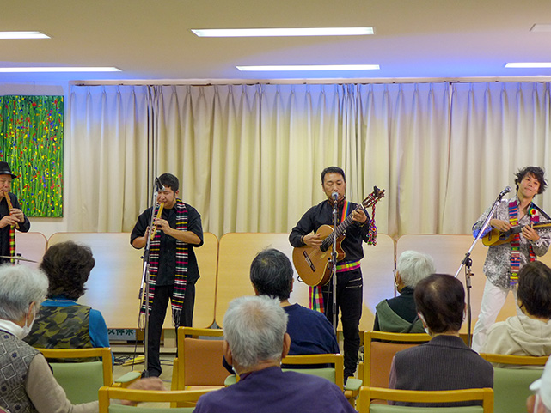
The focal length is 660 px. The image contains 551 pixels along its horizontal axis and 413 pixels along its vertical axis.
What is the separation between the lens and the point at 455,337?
2.59 m

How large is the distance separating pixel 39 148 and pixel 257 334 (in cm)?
654

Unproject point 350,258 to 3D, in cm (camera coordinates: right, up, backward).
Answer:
(59, -41, -525)

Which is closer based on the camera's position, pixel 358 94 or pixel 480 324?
pixel 480 324

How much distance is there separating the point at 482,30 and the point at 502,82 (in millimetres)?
2238

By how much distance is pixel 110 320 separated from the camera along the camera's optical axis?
277 inches

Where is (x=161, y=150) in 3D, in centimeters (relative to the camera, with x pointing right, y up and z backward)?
(-133, 65, -773)

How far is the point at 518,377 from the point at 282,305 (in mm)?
1113

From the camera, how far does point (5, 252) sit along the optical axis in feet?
19.5

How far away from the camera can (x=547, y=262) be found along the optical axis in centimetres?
690

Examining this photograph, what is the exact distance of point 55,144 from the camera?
25.9 ft

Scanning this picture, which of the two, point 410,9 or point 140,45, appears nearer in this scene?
point 410,9

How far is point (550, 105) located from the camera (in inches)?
289

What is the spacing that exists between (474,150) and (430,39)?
212 centimetres

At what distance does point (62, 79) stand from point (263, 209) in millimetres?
2831

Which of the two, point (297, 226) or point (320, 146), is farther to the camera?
point (320, 146)

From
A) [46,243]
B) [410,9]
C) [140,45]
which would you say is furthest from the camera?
[46,243]

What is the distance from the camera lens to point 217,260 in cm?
718

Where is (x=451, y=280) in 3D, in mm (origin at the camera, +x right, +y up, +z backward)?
(727, -305, -2749)

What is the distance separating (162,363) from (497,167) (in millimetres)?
4197

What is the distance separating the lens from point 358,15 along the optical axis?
499 centimetres

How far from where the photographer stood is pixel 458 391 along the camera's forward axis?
221 centimetres

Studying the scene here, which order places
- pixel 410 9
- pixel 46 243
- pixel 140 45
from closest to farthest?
pixel 410 9, pixel 140 45, pixel 46 243
